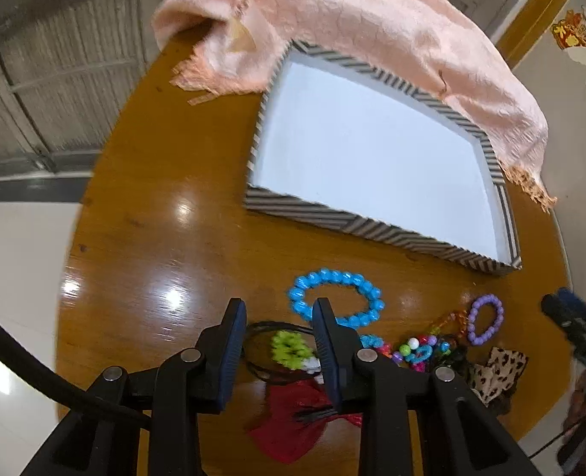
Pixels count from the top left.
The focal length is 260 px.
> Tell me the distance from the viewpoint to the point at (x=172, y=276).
Around 171 millimeters.
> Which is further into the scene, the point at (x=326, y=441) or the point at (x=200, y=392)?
Looks like the point at (x=326, y=441).
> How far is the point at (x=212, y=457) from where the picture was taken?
Maybe 130 millimeters.
